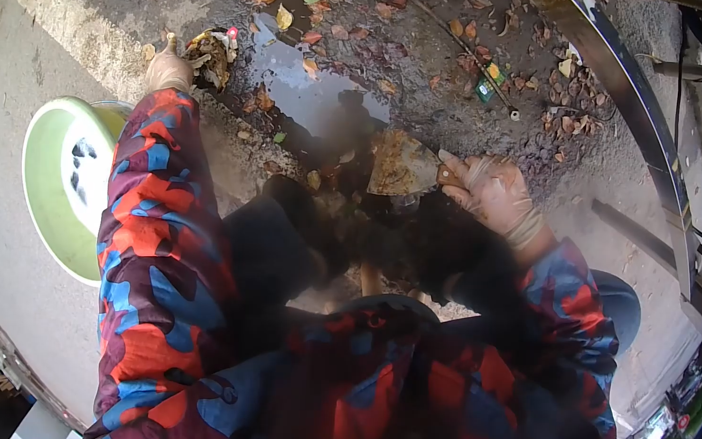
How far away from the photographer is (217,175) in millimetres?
595

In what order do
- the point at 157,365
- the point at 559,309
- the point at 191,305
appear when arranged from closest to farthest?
the point at 157,365 → the point at 191,305 → the point at 559,309

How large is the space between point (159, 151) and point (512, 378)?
0.389 meters

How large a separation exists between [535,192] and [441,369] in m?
0.621

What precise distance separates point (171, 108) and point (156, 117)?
0.076 ft

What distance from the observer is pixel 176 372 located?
0.482ft

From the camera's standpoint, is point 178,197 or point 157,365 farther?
point 178,197

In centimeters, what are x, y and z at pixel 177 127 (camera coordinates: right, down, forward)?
(-20.3, -10.6, 28.6)

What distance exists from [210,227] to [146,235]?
8.4 cm

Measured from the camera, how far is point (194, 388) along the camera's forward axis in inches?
5.09

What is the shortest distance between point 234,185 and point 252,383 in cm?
51.8

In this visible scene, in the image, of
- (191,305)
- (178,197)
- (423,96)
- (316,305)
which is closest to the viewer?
(191,305)

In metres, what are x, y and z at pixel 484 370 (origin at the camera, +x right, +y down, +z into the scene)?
(0.113, 0.126, 0.200)

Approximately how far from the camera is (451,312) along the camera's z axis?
2.472ft

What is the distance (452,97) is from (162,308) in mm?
591

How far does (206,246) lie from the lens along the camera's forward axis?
0.766ft

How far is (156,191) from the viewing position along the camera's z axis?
214 mm

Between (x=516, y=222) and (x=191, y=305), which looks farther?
(x=516, y=222)

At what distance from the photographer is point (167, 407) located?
11.0cm

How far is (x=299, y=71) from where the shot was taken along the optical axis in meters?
0.519

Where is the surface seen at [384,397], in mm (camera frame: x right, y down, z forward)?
(24, 113, 158)

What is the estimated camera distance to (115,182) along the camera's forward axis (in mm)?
214
